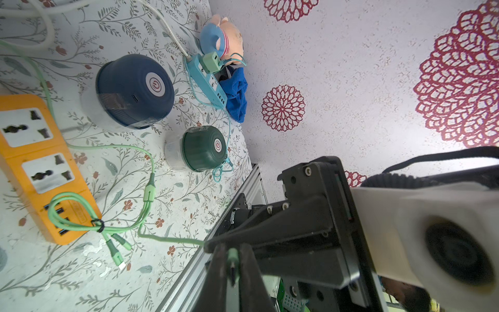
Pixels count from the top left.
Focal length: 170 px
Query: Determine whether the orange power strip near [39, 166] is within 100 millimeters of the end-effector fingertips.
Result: No
